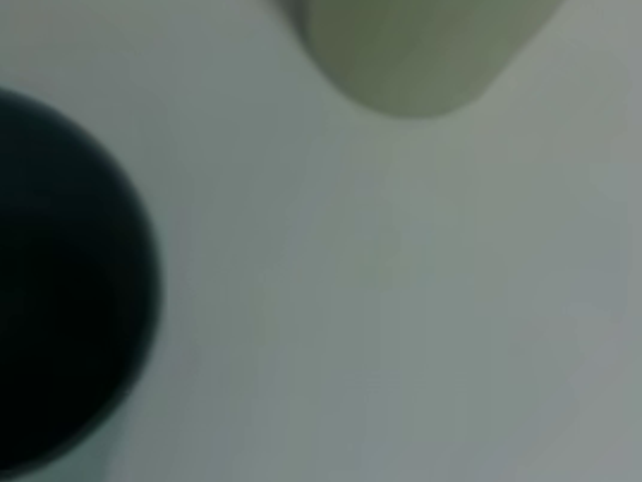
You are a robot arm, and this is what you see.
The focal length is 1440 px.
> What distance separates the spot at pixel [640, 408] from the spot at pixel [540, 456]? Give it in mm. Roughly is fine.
31
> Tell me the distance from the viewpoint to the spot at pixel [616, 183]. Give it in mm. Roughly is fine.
398
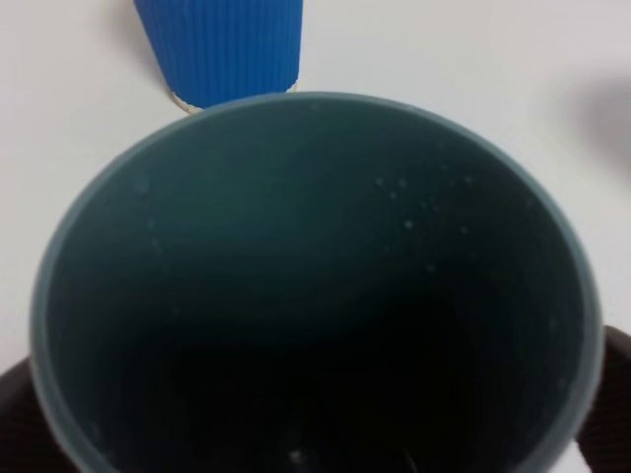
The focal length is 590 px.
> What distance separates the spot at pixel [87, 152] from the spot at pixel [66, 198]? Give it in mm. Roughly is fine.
24
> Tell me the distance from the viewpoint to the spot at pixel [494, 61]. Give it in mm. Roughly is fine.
280
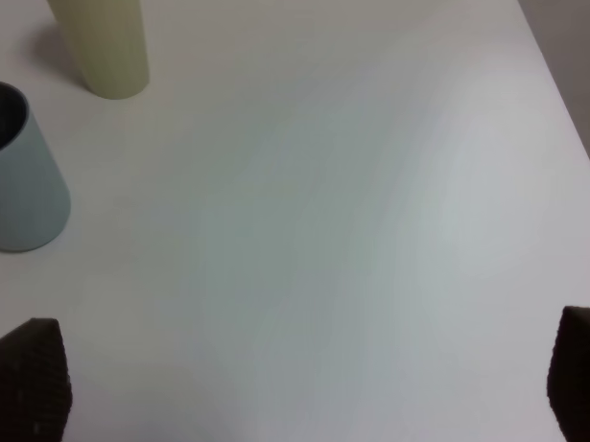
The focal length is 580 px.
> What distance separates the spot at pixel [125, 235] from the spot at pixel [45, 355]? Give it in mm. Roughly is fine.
271
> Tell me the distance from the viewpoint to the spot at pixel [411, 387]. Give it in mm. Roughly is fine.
320
